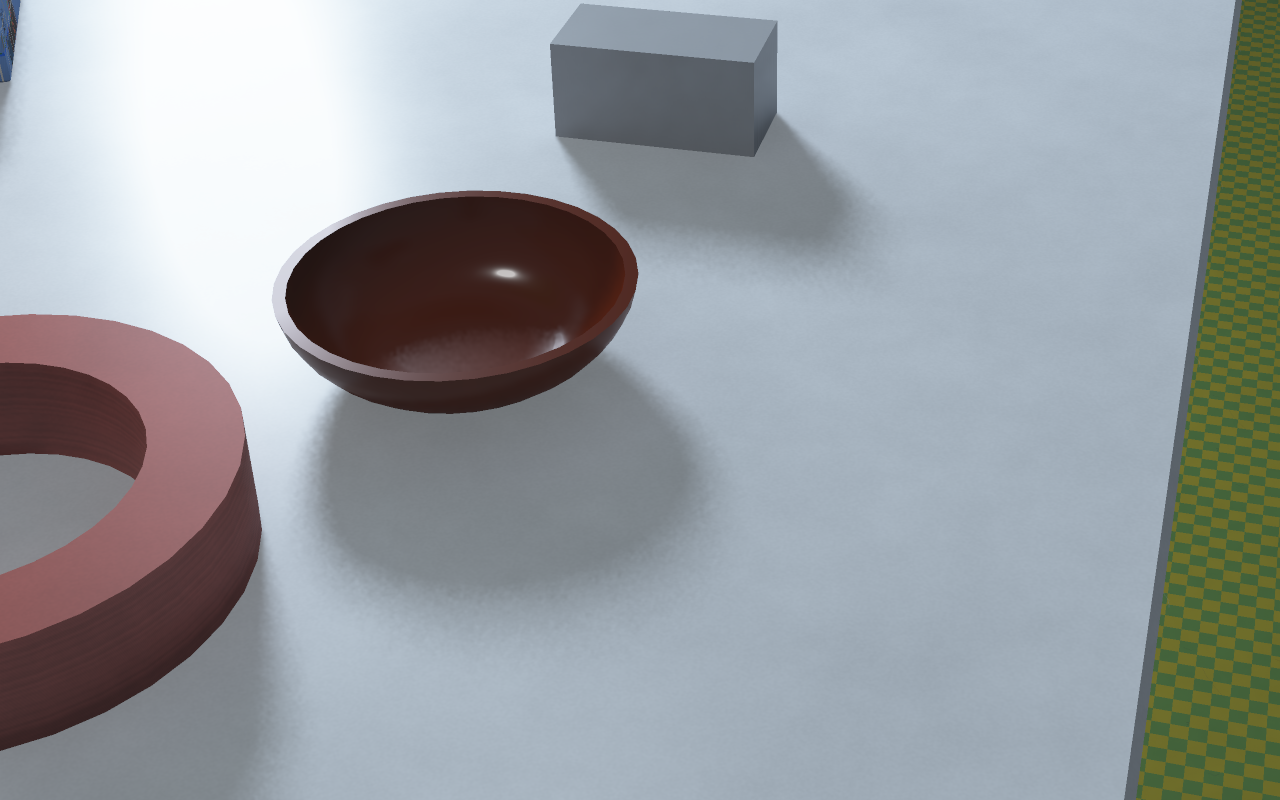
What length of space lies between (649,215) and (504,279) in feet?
0.175

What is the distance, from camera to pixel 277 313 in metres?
0.438

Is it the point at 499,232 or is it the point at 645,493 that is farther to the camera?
the point at 499,232

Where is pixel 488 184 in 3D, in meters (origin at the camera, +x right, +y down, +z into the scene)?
(-0.041, -0.058, 0.531)

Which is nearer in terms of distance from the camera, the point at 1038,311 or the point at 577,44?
the point at 1038,311

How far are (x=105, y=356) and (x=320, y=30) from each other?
22.2 cm

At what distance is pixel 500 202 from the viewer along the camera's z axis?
1.572ft

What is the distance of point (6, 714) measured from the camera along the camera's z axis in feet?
1.167

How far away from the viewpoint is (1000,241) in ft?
1.631

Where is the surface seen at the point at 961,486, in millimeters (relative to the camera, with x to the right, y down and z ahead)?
(67, 18, 415)

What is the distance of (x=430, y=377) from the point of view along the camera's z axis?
16.36 inches

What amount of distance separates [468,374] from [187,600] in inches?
3.07

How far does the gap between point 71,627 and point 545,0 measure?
0.331 meters

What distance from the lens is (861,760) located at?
0.350 metres

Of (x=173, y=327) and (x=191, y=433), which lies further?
(x=173, y=327)

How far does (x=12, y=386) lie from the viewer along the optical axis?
0.425m

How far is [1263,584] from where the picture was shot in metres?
1.755

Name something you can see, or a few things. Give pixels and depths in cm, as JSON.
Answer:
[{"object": "block", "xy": [665, 79], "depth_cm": 53.3}]
